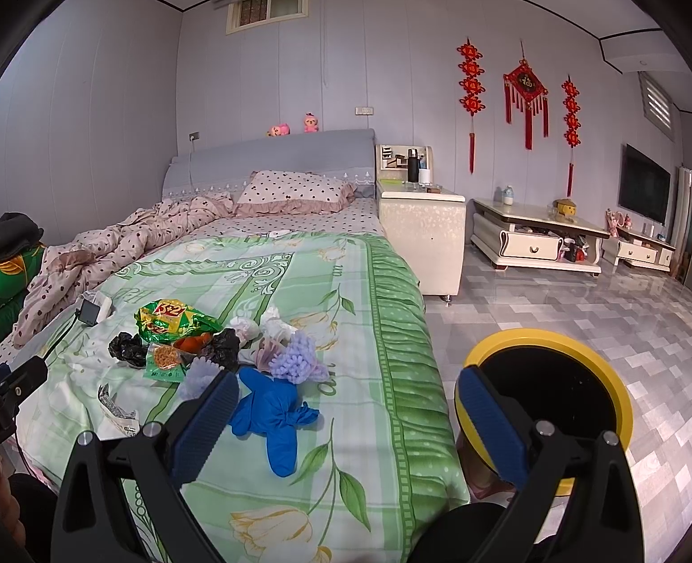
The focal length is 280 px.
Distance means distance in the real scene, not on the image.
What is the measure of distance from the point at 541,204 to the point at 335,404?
2.992 m

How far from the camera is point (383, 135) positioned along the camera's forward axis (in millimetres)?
2190

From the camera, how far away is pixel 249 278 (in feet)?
2.265

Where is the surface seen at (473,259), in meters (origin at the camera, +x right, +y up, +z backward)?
(1.073, 0.191, -2.140)

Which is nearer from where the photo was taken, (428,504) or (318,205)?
(428,504)

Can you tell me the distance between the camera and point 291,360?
0.305 meters

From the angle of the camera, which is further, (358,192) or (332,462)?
(358,192)

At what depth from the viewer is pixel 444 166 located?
225.4cm

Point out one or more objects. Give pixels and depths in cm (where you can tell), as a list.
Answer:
- crumpled blue glove (272, 415): 26.2 cm
- yellow-rimmed bin (616, 392)

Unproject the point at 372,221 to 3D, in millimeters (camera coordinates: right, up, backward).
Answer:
(132, 301, -1349)

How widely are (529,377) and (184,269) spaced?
94.5 cm

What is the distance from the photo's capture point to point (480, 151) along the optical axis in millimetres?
2143

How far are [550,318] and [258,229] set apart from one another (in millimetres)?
1771

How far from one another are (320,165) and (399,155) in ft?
2.137

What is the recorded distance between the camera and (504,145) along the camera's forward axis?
2.076 meters

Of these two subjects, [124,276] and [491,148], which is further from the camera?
[491,148]

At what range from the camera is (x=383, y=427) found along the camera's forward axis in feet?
0.866

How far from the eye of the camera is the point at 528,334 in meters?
0.358
